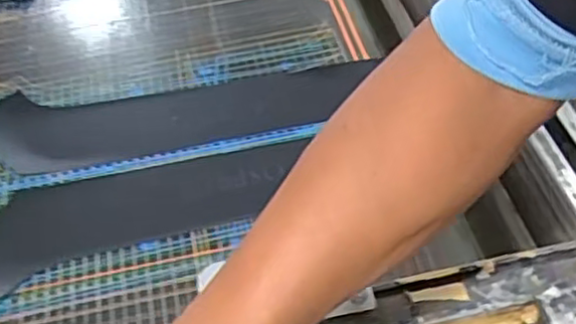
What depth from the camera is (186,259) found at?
0.55 metres

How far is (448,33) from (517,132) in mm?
56

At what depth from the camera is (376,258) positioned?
1.062 ft

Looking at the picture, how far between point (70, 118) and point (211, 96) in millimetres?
139

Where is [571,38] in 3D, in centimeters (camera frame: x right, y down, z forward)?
(11.6, -5.1, 28.3)

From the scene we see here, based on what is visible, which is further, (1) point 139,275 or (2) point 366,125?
(1) point 139,275

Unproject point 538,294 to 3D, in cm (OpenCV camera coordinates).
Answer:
(17.5, 9.2, 49.3)

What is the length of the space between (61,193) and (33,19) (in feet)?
0.85

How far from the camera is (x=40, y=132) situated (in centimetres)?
65.4

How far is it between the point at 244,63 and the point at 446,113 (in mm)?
409

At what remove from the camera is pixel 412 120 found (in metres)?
0.31

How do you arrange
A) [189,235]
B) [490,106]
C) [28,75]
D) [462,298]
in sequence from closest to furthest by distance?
[490,106] < [462,298] < [189,235] < [28,75]

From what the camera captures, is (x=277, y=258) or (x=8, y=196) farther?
(x=8, y=196)

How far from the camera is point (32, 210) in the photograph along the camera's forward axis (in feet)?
1.97

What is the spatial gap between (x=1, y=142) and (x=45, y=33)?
6.27 inches

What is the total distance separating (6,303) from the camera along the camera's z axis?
535mm

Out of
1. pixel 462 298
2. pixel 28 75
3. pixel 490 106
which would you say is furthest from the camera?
pixel 28 75

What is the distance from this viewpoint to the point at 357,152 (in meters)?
0.31

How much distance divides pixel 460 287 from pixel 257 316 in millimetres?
234

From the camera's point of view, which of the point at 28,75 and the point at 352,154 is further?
the point at 28,75

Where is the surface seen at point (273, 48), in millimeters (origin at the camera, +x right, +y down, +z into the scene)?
(-15, -118, 708)

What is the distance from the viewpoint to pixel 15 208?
1.967 ft

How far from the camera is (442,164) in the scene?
31.7 cm
